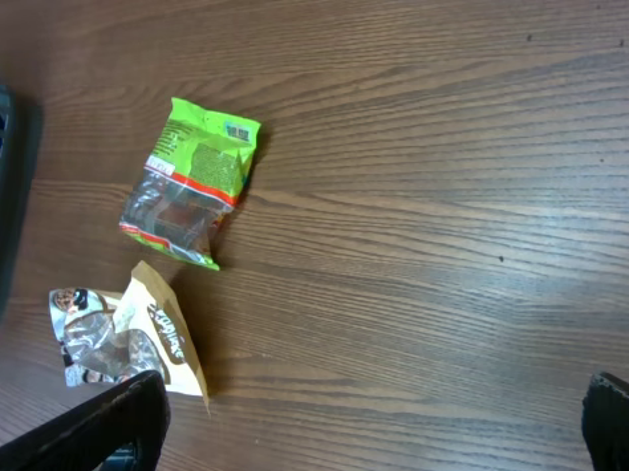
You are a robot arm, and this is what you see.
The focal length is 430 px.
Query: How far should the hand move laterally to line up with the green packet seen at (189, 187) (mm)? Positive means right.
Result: -189
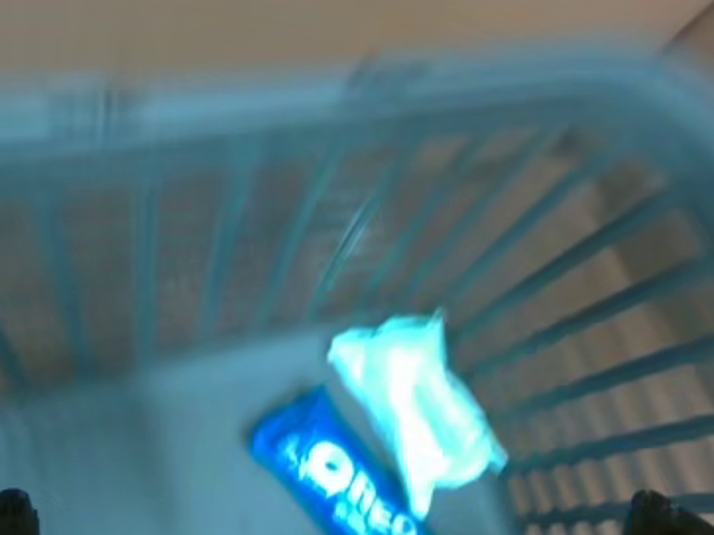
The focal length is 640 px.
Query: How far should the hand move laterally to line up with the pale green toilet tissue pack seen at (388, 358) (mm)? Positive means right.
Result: +47
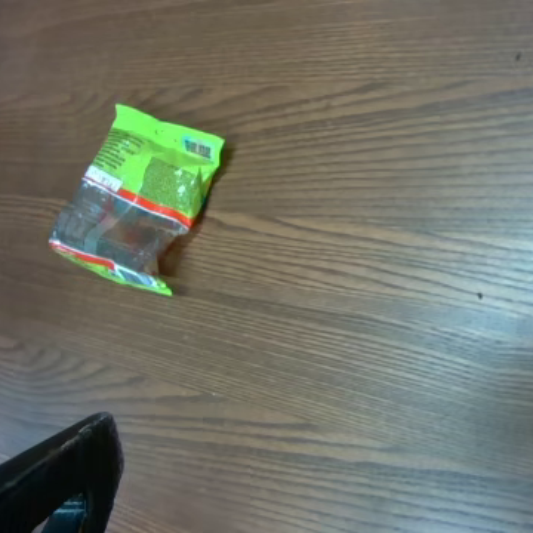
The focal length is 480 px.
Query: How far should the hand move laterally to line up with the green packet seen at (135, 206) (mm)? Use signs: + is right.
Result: -191
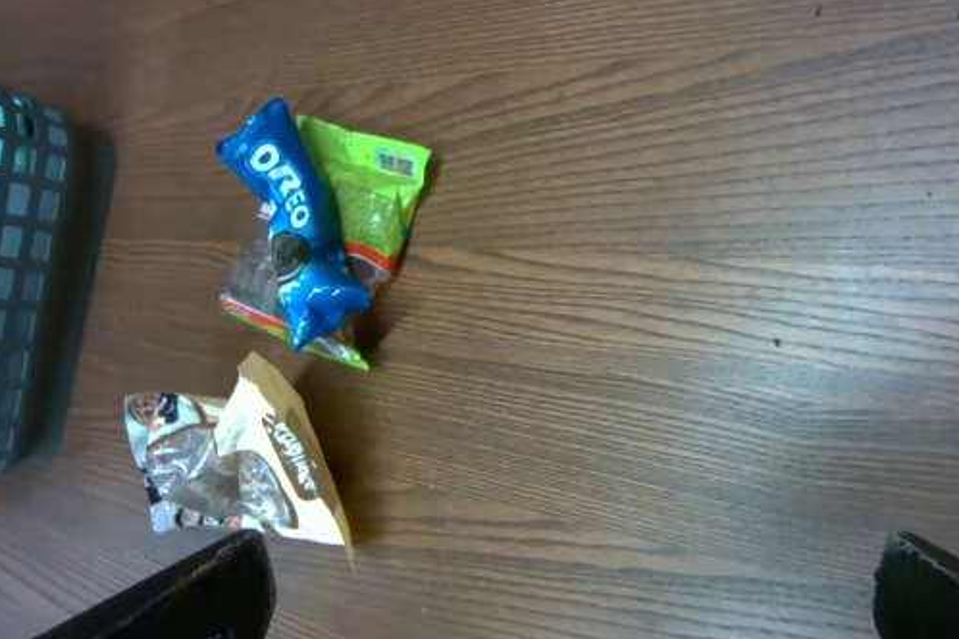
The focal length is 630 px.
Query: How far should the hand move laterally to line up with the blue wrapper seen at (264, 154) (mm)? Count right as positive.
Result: -202
